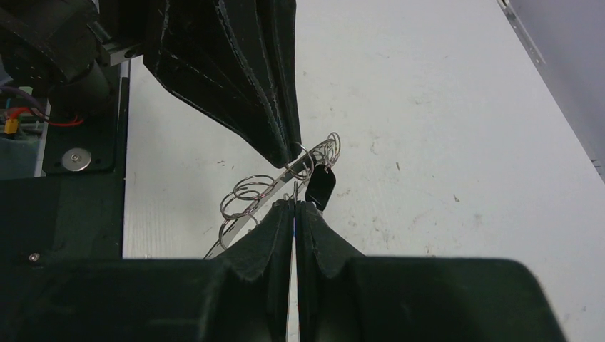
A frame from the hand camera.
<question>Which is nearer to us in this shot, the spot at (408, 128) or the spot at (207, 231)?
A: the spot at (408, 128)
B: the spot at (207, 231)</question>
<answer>B</answer>
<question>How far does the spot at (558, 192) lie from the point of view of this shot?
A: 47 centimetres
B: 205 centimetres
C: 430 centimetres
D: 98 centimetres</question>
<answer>A</answer>
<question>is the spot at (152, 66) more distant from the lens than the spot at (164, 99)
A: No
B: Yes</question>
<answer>A</answer>
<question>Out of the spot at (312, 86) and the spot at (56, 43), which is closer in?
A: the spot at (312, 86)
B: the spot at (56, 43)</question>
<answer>B</answer>
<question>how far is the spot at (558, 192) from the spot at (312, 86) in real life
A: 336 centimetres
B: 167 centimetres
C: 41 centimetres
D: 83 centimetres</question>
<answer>C</answer>
